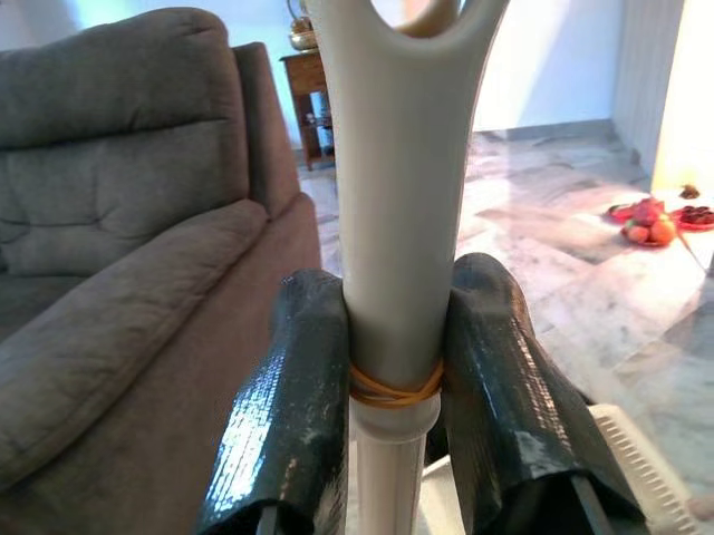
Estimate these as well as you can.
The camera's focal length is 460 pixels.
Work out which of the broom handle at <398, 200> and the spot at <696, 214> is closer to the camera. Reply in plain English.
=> The broom handle at <398, 200>.
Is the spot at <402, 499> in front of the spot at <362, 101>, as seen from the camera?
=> No
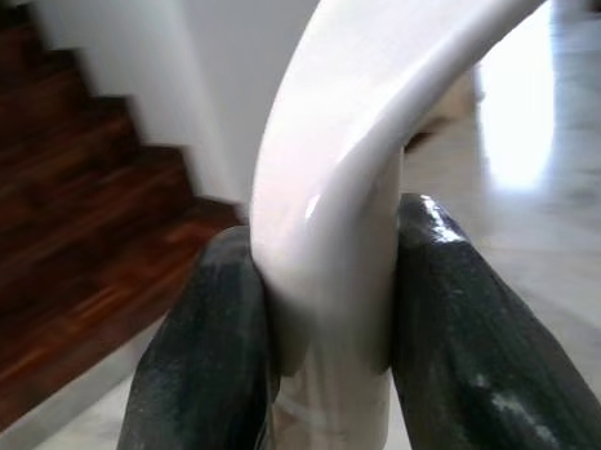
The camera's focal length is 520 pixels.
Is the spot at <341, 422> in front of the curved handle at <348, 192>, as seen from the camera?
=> No
